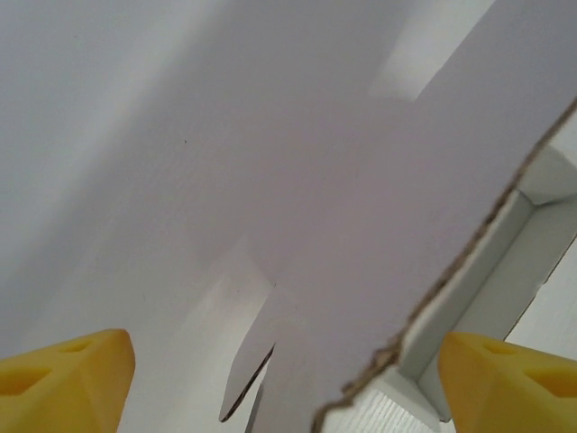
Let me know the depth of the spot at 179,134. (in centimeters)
22.4 centimeters
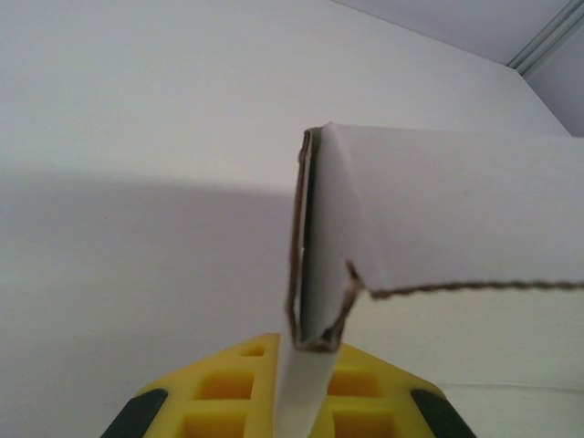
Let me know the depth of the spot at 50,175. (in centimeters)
19.1 centimeters
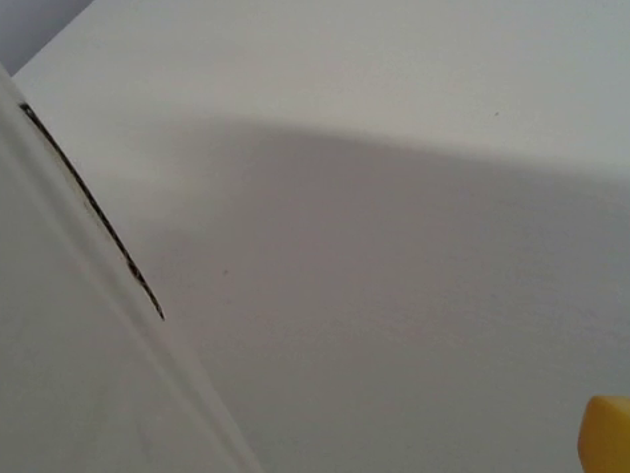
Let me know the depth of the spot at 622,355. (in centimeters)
17.9 centimeters
